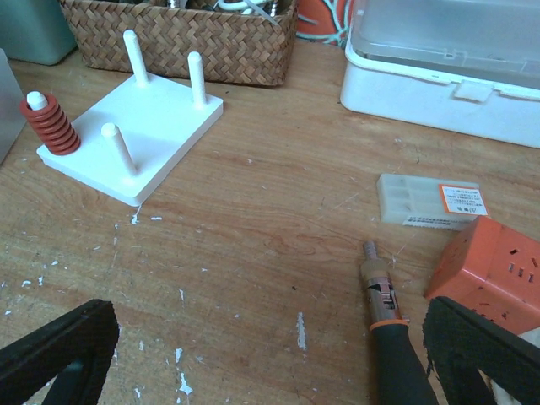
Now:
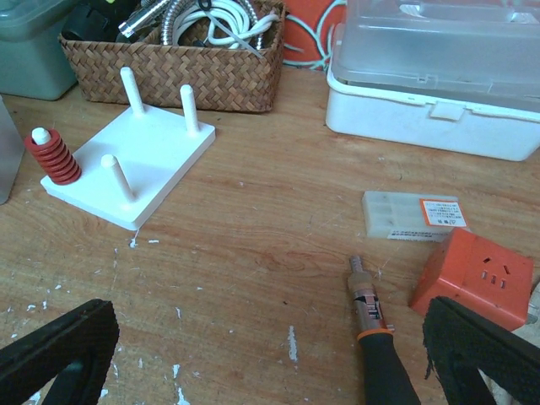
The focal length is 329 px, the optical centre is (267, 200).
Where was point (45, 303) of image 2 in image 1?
[41, 279]
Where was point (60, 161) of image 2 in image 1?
[57, 129]
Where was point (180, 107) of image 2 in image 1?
[186, 77]
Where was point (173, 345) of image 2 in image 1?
[175, 328]
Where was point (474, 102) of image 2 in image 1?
[503, 82]
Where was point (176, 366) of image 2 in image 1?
[179, 350]
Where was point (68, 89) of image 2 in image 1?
[67, 54]
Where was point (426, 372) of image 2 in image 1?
hidden
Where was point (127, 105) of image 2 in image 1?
[130, 73]
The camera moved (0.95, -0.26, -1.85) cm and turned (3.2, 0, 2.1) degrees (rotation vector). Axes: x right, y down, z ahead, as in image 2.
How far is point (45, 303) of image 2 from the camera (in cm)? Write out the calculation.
Match in image 1: (41, 279)
Lens distortion: small
Without the rotation = (41, 279) rotated by (-3.2, 0, -2.1) degrees = (41, 307)
Disparity in x = 41 - 45 = -4 px, too small to triangulate
Depth ≈ 27.1 cm
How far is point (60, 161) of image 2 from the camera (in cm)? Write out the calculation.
Match in image 1: (57, 129)
Lens distortion: small
Without the rotation = (57, 129) rotated by (-3.2, 0, -2.1) degrees = (57, 156)
Disparity in y = 156 - 161 = -5 px, too small to triangulate
Depth ≈ 31.1 cm
